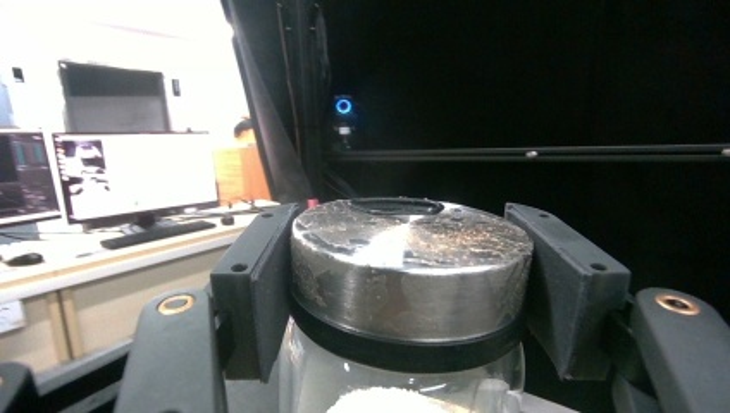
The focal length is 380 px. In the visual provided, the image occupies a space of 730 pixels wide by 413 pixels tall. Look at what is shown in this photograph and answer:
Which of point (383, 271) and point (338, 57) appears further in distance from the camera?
point (338, 57)

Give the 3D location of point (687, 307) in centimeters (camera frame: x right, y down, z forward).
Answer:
(5.7, 1.8, 6.6)

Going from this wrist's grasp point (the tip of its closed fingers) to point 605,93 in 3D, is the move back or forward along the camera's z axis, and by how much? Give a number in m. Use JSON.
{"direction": "forward", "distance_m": 0.827}

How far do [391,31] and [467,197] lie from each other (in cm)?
64.4

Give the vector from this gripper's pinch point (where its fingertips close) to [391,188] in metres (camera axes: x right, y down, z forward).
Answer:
(0.093, -0.080, 1.334)

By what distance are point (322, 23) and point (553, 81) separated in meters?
0.929

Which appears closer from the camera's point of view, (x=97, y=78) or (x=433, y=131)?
(x=433, y=131)

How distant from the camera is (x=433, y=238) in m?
0.082

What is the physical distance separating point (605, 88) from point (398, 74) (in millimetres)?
654

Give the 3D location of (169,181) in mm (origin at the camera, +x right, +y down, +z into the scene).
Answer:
(-897, -118, 1714)

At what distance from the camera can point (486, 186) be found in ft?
3.912

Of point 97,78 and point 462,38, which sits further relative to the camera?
point 97,78

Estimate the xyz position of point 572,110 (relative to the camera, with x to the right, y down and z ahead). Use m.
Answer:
(0.555, -0.258, 0.997)

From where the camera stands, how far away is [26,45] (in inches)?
105.22

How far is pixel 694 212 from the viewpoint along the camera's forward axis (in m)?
0.863

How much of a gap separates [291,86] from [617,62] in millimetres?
1083

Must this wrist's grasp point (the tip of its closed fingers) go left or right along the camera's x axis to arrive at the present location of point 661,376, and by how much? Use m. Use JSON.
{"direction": "right", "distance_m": 0.035}

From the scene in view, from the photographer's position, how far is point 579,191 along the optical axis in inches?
40.05

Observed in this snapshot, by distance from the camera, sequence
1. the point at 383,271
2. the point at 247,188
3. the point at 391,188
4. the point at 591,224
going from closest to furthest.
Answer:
the point at 383,271 → the point at 591,224 → the point at 391,188 → the point at 247,188

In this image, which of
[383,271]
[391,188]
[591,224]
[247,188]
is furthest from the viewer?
[247,188]

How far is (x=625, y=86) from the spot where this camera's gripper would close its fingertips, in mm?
1059

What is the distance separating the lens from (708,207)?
846 millimetres

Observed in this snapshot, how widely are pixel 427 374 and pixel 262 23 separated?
1.578 metres

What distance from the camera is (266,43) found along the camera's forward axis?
143.0cm

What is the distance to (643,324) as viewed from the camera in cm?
6.3

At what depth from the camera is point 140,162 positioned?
161.8cm

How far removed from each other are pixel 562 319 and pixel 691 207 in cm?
106.8
